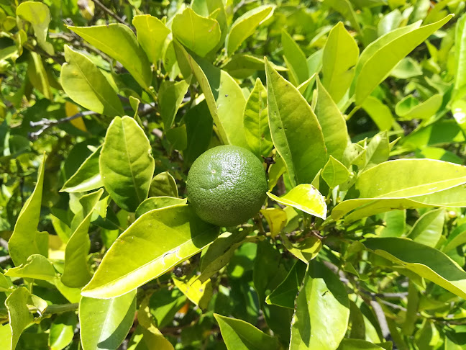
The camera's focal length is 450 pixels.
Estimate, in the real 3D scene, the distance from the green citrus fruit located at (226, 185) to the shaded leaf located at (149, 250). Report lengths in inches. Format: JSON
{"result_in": 2.2}
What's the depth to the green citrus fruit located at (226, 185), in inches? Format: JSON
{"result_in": 10.0}
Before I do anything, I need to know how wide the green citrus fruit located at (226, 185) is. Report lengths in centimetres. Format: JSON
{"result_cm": 4.7}
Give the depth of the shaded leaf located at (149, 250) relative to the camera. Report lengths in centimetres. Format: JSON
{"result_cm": 24.7}
